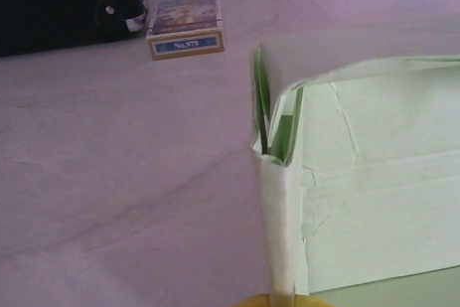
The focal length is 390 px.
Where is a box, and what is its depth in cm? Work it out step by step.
Position in the image: (184, 28)
Endpoints: (147, 31), (221, 22)
Size in the image = √((221 − 147)² + (31 − 22)²) = 75 px
Real size ≈ 6.0 cm
Distance = focal length × real size ÷ size in the image = 390 × 6.0 ÷ 75 = 31.2 cm
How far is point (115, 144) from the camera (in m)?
0.233
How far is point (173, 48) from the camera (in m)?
0.310
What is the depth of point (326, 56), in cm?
7.7
